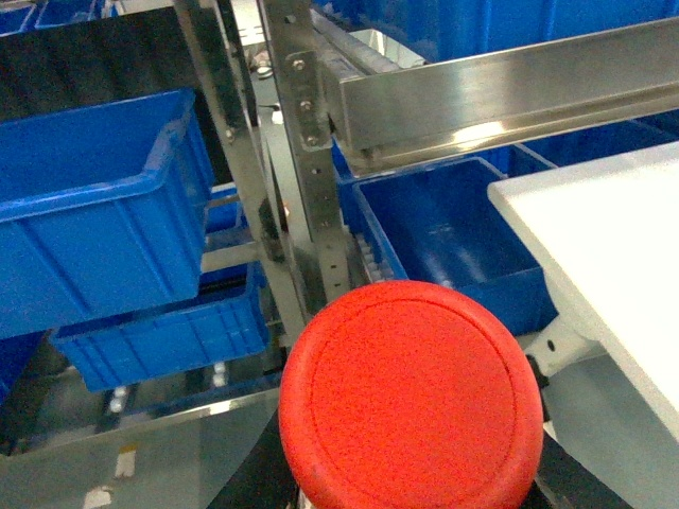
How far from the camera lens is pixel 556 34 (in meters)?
0.41

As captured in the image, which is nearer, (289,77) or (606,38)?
(606,38)

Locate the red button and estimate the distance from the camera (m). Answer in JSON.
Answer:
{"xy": [412, 399], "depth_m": 0.065}

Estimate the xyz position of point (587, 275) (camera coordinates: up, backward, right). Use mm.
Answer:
(-14, -427, 237)

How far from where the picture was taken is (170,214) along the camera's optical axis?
458mm

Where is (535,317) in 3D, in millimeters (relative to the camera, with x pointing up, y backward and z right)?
(-107, -809, 351)

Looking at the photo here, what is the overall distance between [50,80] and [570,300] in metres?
0.77

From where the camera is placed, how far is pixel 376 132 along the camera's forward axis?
16.79 inches

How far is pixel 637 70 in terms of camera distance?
0.43m

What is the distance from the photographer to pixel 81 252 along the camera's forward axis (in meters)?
0.43

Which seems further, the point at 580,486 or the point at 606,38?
the point at 606,38

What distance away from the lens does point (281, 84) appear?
1.688 feet

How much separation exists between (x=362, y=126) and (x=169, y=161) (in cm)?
20.5

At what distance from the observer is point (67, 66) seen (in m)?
0.64

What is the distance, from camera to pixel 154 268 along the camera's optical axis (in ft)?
1.51

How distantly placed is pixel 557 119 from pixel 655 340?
241 mm

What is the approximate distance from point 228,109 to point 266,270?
0.25m

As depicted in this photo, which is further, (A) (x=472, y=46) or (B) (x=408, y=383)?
(A) (x=472, y=46)
